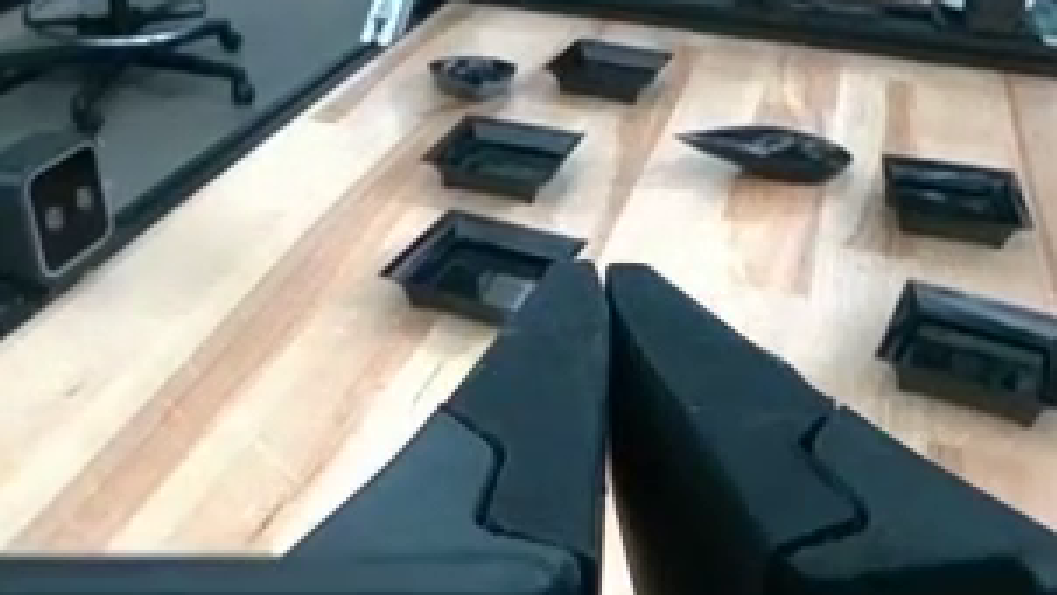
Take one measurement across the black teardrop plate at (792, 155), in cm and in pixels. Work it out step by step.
Real span ≈ 8.3 cm
Opposite edges: (684, 134), (849, 167)
Span in the image = √((849 - 684)² + (167 - 134)²) = 168 px
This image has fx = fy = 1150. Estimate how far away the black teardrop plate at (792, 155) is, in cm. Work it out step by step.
Distance = focal length × real span / span in the image = 1150 × 8.3 / 168 = 56.8 cm
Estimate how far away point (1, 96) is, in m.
2.923
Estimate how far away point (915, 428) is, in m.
0.381
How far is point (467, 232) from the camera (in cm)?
46.9
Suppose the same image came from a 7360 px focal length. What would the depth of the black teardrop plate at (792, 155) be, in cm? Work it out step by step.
Distance = focal length × real span / span in the image = 7360 × 8.3 / 168 = 363.6 cm
